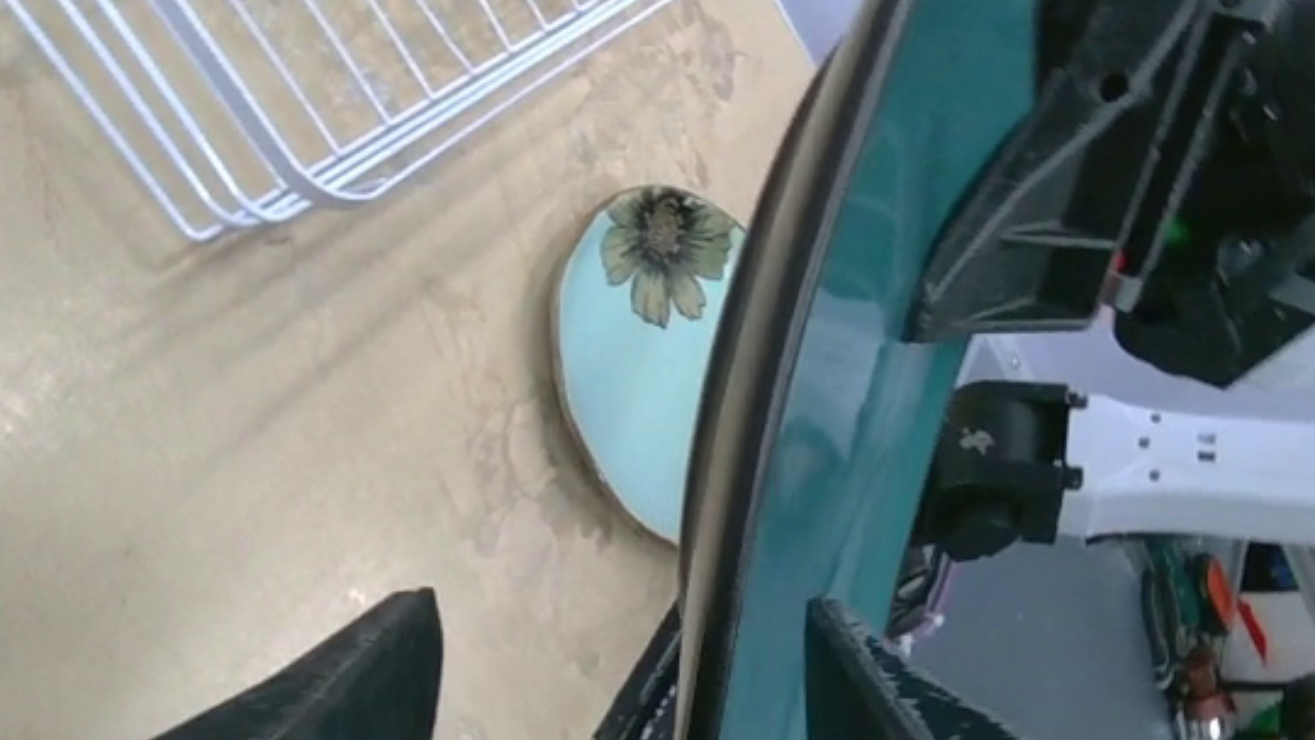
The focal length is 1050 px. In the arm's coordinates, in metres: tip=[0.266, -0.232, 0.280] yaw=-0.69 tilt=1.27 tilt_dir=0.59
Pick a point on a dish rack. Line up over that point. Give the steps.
Dish rack: at (295, 8)
Where the gripper would land: (62, 701)
Error right in the image ≈ 0.040 m
Error up in the image ≈ 0.287 m
Image right, in the arm's axes = (cos(yaw), sin(yaw)) = (cos(-0.69), sin(-0.69)) = (0.771, -0.637)
Image up, in the arm's axes = (-sin(yaw), cos(yaw)) = (0.637, 0.771)
Move = error right × image right + error up × image up = 0.040 × (0.771, -0.637) + 0.287 × (0.637, 0.771) = (0.214, 0.196) m
New position = tip + move = (0.266, -0.232) + (0.214, 0.196) = (0.480, -0.036) m
Distance to move = √(0.214² + 0.196²) = 0.290 m
Lined up before moving (within 0.02 m)? 0.290 ≥ 0.02, so no
